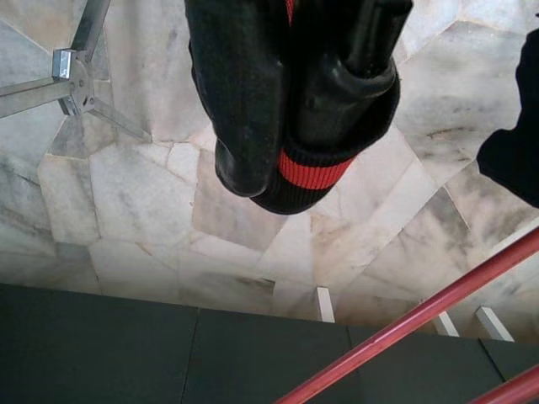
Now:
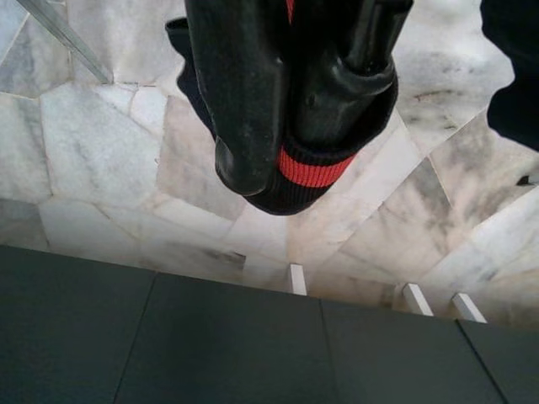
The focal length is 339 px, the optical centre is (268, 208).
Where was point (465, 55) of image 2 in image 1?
[474, 96]
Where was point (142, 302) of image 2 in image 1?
[189, 338]
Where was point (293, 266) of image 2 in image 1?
[319, 289]
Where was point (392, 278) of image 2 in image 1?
[414, 295]
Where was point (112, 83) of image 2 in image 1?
[151, 142]
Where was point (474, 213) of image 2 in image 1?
[492, 234]
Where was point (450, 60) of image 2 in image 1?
[459, 101]
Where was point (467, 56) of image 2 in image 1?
[476, 97]
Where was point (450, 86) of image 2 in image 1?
[461, 123]
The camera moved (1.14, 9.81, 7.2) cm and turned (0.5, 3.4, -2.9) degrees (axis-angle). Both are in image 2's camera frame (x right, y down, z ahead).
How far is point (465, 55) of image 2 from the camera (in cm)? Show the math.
Match in image 1: (474, 96)
Lens distortion: small
Corrected for the turn = (474, 96) rotated by (-0.5, -3.4, 2.9) degrees = (452, 113)
Shift in y = 113 - 55 = 58 px
Pixels from centre = 113 - 208 = -95 px
Depth = (focal length · move down - pixels from centre · move ahead) / shift = (339 · 9.81 - (-95) · 7.2) / 58 = (3325.59 - (-684)) / 58 = 4009.59 / 58 = 69.1 cm
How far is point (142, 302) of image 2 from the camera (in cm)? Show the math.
Match in image 1: (189, 338)
Lens distortion: small
Corrected for the turn = (189, 338) rotated by (-0.5, -3.4, 2.9) degrees = (160, 339)
Shift in y = 339 - 302 = 37 px
Pixels from centre = 339 - 208 = 131 px
Depth = (focal length · move down - pixels from centre · move ahead) / shift = (339 · 9.81 - 131 · 7.2) / 37 = (3325.59 - 943.2) / 37 = 2382.39 / 37 = 64.4 cm
